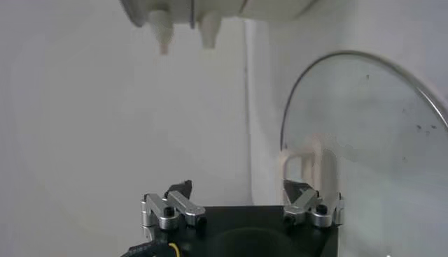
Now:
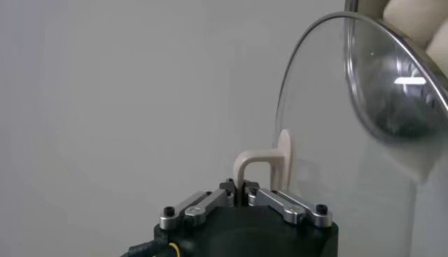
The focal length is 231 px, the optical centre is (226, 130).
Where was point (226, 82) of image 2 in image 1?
[55, 31]
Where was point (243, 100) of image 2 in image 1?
[78, 52]
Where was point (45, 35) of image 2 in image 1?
out of view
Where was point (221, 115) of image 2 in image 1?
[54, 69]
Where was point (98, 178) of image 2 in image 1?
out of view
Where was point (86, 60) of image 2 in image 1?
out of view
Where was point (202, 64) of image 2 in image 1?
[21, 9]
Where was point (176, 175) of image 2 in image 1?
[3, 144]
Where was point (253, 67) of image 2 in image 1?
[84, 16]
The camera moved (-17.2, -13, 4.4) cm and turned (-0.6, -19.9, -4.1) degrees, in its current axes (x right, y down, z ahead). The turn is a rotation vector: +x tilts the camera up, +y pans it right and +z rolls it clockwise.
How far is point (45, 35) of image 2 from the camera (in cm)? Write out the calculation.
In image 1: out of view, so can't triangulate
Estimated depth ≈ 64.3 cm
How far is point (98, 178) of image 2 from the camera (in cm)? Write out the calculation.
In image 1: out of view, so can't triangulate
Estimated depth ≈ 68.6 cm
